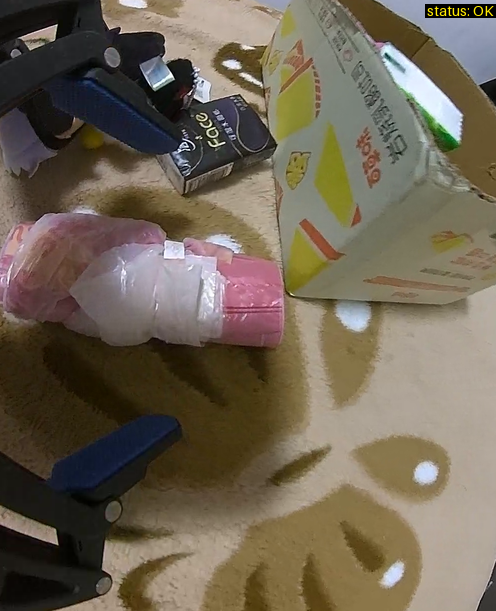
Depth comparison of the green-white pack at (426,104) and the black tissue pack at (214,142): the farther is the black tissue pack.
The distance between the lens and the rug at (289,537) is 12 centimeters.
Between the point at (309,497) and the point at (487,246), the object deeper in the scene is the point at (309,497).
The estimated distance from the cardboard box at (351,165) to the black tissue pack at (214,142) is 8 centimeters.
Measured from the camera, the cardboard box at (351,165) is 11 centimeters away.
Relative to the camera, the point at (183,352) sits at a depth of 14 centimeters.
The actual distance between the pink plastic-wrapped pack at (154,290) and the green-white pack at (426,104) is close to 14 centimeters.
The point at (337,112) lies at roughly 11 centimeters from the camera.
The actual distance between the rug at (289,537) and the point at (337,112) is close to 20 centimeters.
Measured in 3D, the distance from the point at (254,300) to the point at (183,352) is 4 centimeters.
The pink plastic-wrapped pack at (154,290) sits 12 centimeters from the camera.
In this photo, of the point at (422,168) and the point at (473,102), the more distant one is the point at (473,102).
